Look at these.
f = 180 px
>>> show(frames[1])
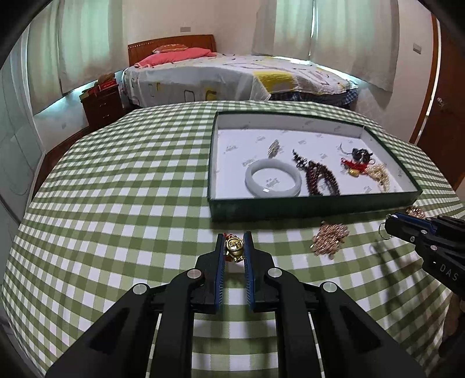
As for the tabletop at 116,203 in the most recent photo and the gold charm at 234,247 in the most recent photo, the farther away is the tabletop.
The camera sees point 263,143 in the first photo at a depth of 28.0 centimetres.
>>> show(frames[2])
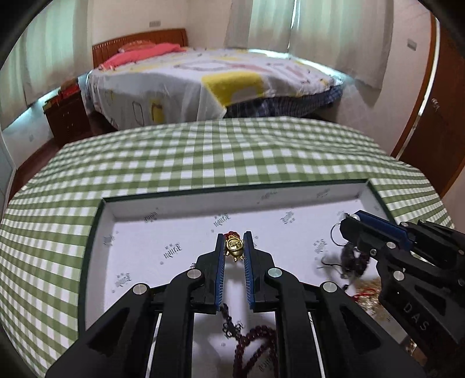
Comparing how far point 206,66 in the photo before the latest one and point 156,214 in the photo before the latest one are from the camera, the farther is point 206,66 in the photo before the latest one.
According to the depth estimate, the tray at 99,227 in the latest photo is 13.6 centimetres from the camera.
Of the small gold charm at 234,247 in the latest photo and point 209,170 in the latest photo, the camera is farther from point 209,170 in the latest photo.
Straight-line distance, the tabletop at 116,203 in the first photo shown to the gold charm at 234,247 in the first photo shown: 16.6 centimetres.
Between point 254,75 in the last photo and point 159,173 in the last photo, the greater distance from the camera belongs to point 254,75 in the last photo.
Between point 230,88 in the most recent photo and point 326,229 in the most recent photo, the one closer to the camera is point 326,229 in the most recent photo.
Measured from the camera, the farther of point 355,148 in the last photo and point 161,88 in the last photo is point 161,88 in the last photo.
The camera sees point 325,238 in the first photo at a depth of 15.8 centimetres.
